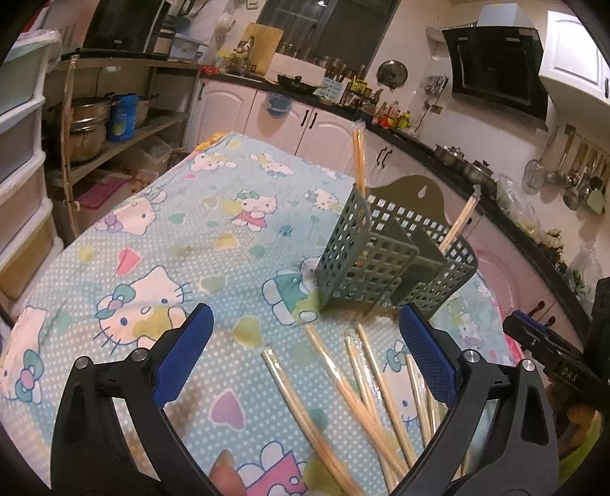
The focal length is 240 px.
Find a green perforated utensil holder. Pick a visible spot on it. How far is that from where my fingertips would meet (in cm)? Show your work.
Where the fingertips would meet: pixel (304, 304), depth ≈ 13.1 cm
Green perforated utensil holder: pixel (367, 253), depth ≈ 21.3 cm
Forward = object depth − fingertip depth = 21.3 − 13.1 = 8.2 cm
Right of the fingertips ≈ 5.8 cm
Down from the fingertips ≈ -2.5 cm
Total distance = √(forward² + right² + down²) = √(8.2² + 5.8² + (-2.5)²) = 10.4 cm
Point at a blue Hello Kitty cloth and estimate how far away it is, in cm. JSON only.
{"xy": [231, 231], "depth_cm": 29.4}
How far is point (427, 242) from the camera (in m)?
0.256
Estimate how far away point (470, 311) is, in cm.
35.2
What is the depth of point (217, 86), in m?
1.244
